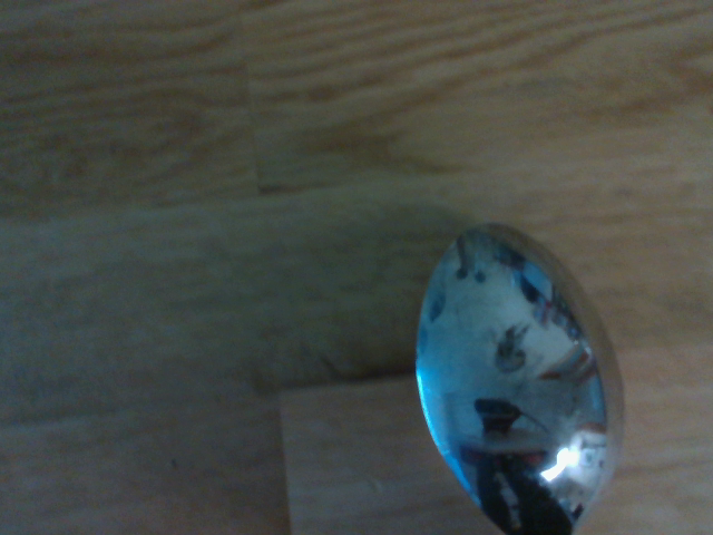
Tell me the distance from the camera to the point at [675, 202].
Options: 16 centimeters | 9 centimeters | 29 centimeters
16 centimeters
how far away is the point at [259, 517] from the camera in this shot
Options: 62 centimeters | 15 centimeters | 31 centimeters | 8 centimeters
15 centimeters
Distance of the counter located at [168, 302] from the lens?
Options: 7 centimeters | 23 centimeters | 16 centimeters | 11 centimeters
16 centimeters
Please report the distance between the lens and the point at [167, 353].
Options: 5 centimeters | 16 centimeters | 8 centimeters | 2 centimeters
16 centimeters
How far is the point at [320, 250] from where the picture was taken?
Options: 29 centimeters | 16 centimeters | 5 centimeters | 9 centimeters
16 centimeters
